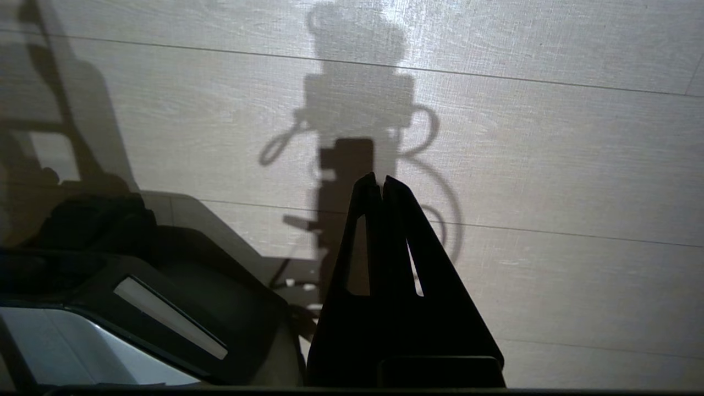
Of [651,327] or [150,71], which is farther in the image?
[651,327]

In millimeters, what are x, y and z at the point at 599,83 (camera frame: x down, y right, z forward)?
(-135, 284, 405)

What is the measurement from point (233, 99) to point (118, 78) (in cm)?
14.0

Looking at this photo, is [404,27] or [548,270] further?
[548,270]

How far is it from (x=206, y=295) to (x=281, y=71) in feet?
0.916

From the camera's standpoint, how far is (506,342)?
21.54 inches

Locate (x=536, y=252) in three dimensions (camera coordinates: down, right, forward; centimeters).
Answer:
(7.0, 25.3, 48.7)

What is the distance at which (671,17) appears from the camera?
378 mm

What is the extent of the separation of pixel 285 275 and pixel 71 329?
284 mm

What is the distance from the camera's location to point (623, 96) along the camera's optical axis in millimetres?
409

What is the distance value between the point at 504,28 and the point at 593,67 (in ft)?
0.370

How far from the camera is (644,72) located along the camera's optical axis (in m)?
0.399

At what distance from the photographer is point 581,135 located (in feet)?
1.399

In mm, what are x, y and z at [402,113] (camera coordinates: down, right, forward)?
(-105, 61, 429)

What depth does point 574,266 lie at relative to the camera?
1.613ft

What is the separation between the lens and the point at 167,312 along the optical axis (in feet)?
1.019

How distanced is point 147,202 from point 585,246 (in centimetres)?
60.0

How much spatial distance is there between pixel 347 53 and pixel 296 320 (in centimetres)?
39.2

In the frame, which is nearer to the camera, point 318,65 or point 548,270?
point 318,65

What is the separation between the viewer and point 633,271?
0.494 meters

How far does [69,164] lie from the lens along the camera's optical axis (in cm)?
47.5
